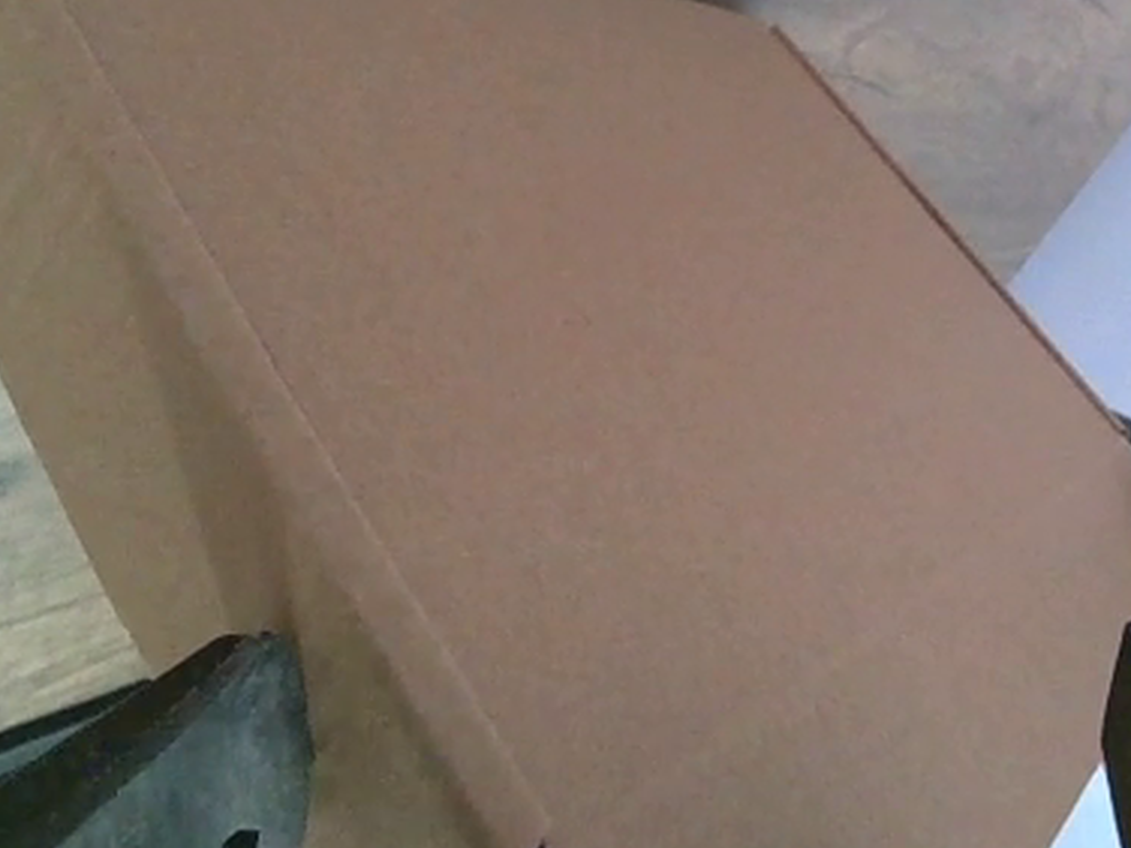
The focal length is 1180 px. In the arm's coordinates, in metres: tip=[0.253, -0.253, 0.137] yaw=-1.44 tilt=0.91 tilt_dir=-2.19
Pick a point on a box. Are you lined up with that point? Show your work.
Box: at (464, 323)
Spot straight below the gripper: (362, 323)
Error right in the image ≈ 0.010 m
Error up in the image ≈ -0.013 m
Image right, in the arm's axes = (cos(yaw), sin(yaw)) = (cos(-1.44), sin(-1.44)) = (0.130, -0.991)
Image up, in the arm's axes = (-sin(yaw), cos(yaw)) = (0.991, 0.130)
Move = error right × image right + error up × image up = 0.010 × (0.130, -0.991) + (-0.013) × (0.991, 0.130) = (-0.012, -0.012) m
Target = tip + move = (0.253, -0.253) + (-0.012, -0.012) = (0.241, -0.265) m
Length of the move = √((-0.012)² + (-0.012)²) = 0.017 m
Lined up (within 0.02 m)? 0.017 < 0.02, so yes
